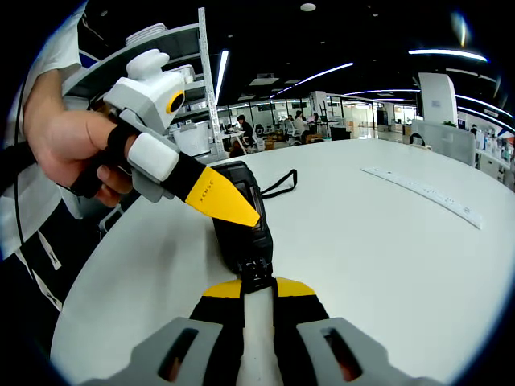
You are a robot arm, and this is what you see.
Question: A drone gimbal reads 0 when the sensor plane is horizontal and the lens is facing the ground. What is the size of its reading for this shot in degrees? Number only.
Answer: 68

